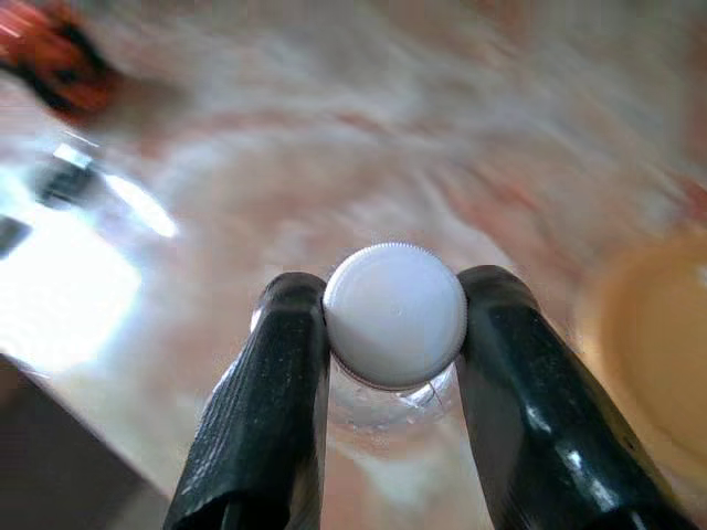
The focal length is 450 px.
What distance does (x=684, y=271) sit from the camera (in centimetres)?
21.6

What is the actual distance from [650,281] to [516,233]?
0.097m

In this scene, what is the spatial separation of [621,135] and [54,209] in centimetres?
47.7

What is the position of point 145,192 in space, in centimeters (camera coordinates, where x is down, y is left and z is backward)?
(-6.0, 18.6, -38.7)

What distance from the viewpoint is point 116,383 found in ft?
0.978

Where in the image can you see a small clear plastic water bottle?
(394, 381)

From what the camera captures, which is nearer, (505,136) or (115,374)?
(115,374)

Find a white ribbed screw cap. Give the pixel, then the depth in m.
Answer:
(394, 315), 0.085 m

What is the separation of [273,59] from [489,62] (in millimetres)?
214

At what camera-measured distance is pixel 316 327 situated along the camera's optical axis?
0.078m

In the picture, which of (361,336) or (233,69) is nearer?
(361,336)

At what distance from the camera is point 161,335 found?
311mm

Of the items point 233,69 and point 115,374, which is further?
point 233,69

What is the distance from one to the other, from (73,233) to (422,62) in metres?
0.344

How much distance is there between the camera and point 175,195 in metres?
0.379

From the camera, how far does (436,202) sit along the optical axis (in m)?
0.327

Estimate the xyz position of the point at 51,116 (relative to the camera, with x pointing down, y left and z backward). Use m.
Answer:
(-0.155, 0.329, -0.473)

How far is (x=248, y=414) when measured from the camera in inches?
2.28

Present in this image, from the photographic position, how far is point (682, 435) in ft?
0.598
